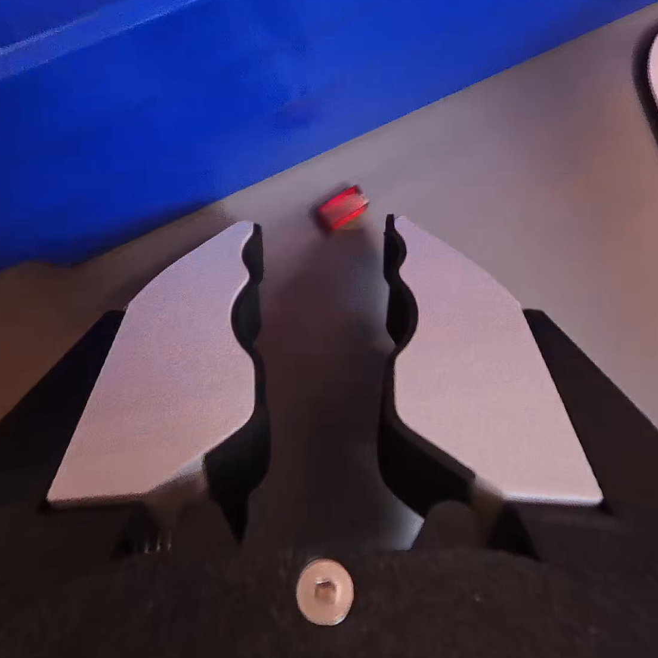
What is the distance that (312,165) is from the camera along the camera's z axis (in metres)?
0.159

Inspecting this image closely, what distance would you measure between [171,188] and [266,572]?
3.91 inches

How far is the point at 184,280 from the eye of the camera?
0.331 feet

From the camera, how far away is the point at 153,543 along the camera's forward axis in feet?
0.233

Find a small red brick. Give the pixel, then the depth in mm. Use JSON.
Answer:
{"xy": [341, 208], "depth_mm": 153}

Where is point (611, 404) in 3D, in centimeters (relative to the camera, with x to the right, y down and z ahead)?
(4.4, 1.1, 7.8)

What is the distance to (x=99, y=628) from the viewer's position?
0.052 m

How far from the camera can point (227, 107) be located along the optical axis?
9.3cm

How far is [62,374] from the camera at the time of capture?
0.267ft

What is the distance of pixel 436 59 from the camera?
0.121m

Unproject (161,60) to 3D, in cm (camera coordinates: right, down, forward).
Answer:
(-2.6, -4.1, 6.7)

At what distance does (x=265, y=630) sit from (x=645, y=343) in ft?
0.504

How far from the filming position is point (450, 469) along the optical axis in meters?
0.070

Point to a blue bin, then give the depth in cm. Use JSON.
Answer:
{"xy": [186, 67], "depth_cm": 7.2}
